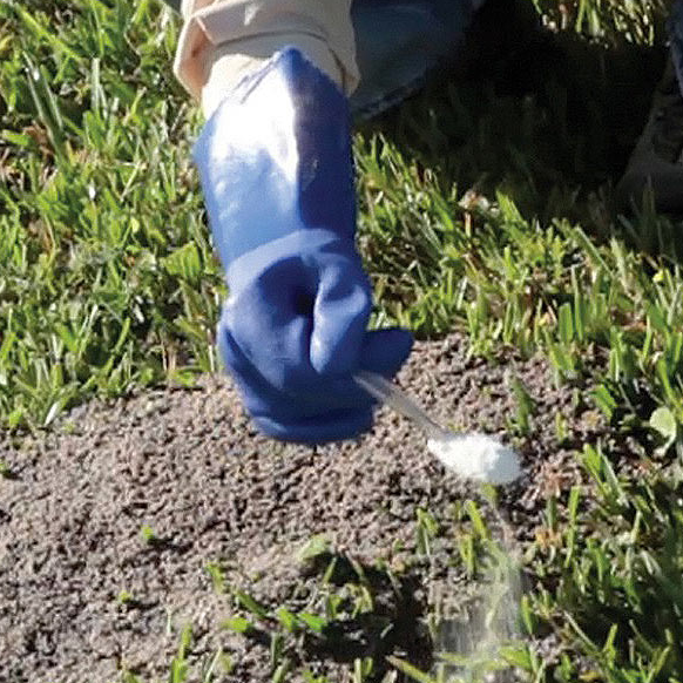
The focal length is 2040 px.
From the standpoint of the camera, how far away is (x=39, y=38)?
10.6ft

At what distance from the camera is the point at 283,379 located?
1.87 m

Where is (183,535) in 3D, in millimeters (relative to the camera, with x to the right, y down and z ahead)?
(-173, 213, 2252)

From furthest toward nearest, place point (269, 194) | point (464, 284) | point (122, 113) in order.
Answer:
point (122, 113) > point (464, 284) > point (269, 194)

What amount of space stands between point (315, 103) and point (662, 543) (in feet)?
1.90

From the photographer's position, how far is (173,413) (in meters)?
2.43

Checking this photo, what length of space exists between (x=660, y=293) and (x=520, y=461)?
322 millimetres

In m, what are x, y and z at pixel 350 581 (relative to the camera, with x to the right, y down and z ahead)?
(0.01, 0.25, 2.16)

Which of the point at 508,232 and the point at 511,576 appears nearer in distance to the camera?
the point at 511,576

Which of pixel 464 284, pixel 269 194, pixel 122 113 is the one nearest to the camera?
pixel 269 194

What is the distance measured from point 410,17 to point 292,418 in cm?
107

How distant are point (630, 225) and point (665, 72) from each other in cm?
33

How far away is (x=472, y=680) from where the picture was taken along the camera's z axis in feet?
6.72

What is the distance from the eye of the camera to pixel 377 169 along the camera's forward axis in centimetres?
280

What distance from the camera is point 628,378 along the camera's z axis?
2.31 metres

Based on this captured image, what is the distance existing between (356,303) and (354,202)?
0.78ft

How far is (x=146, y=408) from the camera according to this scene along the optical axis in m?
2.47

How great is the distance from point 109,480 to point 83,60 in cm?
104

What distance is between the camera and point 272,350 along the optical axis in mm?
1877

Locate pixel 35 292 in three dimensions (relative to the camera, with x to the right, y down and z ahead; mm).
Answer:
(-409, -65, 2745)

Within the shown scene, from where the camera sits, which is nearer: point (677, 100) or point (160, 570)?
point (160, 570)

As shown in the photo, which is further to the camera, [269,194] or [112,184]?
[112,184]

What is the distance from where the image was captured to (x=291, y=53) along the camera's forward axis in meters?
2.10
